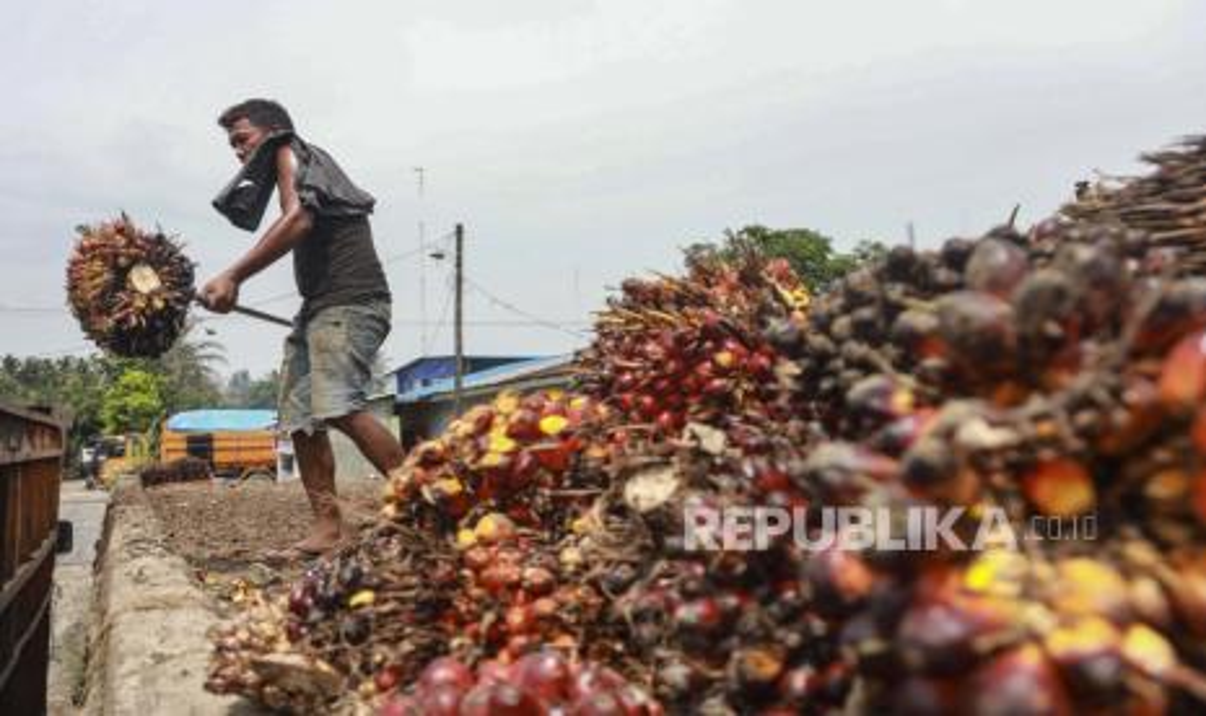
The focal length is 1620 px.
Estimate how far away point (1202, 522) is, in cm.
252.3
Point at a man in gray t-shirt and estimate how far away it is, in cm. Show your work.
Position in the image: (325, 297)
Endpoints: (268, 99), (341, 535)
Size in pixels = sqrt((341 - 268)^2 + (535 - 99)^2) = 442 px
True size: about 134.3 cm
Depth = focal length * true size / size in pixels = 1620 * 134.3 / 442 = 492.2 cm
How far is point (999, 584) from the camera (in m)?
2.52
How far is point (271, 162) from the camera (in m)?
5.05
